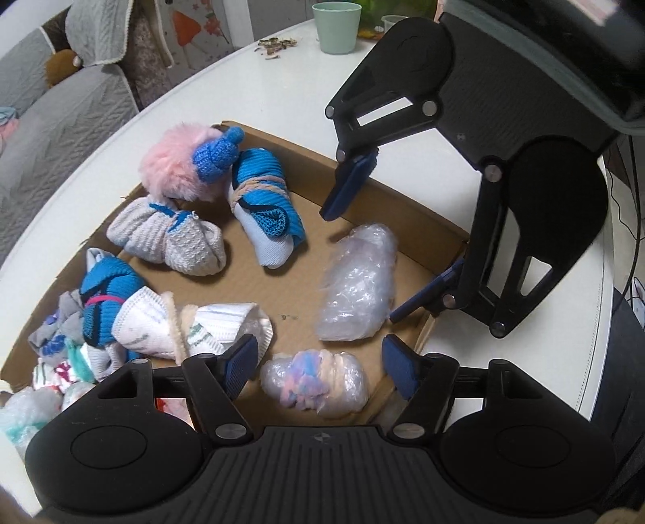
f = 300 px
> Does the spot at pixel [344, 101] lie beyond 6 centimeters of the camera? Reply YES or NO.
YES
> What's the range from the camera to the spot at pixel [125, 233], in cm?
The camera is 17.4 centimeters from the spot at pixel [125, 233].
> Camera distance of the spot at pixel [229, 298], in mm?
It's roughly 201 millimeters from the lens.
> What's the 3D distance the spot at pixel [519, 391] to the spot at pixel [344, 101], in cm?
15.2 centimeters
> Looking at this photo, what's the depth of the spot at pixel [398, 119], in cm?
12.1 centimeters.
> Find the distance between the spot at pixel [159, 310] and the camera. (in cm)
About 15.6 centimeters.
